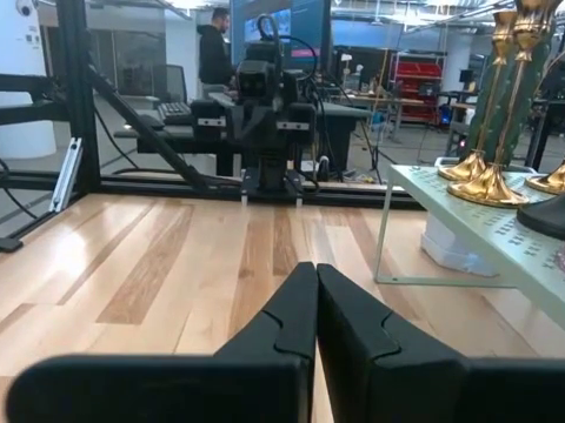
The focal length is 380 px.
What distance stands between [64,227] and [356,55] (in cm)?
424.6

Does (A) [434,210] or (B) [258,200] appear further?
(B) [258,200]

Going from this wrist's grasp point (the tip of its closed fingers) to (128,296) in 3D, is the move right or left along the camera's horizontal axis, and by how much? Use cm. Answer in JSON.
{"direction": "left", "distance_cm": 17.9}

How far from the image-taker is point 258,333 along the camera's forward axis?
0.066 metres

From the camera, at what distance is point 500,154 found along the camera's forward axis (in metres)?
0.338

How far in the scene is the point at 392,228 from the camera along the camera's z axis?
67.1 centimetres

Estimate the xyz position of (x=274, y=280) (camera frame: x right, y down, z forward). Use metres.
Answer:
(-0.010, 0.086, 0.478)

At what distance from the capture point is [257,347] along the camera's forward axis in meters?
0.061

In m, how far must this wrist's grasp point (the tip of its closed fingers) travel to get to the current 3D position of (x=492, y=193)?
0.270

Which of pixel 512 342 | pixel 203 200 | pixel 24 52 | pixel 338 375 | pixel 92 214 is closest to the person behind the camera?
pixel 338 375

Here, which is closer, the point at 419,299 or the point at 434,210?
the point at 434,210

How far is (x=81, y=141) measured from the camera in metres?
0.708

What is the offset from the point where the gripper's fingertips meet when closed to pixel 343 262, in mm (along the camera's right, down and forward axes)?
(74, 52, 426)

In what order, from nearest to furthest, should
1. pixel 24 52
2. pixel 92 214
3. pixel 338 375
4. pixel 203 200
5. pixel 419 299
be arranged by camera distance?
pixel 338 375 → pixel 419 299 → pixel 92 214 → pixel 203 200 → pixel 24 52

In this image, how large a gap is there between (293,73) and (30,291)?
0.500 meters

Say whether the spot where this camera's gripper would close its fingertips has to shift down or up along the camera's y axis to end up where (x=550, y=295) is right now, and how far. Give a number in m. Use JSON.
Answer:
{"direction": "down", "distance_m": 0.020}

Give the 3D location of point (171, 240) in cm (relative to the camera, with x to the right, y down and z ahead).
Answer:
(-16.4, 4.3, 56.6)

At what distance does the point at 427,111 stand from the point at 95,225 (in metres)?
4.626

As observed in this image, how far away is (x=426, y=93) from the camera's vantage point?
450.8 centimetres

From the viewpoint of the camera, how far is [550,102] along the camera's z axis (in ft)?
12.132

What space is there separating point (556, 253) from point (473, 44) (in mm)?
5005

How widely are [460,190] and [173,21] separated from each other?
176.24 inches

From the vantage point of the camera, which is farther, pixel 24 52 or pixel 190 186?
pixel 24 52

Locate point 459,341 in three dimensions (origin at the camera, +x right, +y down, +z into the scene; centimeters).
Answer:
(17.8, 13.1, 38.6)

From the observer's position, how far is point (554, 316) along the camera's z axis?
177 millimetres

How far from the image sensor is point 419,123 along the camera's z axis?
4655 millimetres

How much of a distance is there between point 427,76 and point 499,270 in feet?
15.658
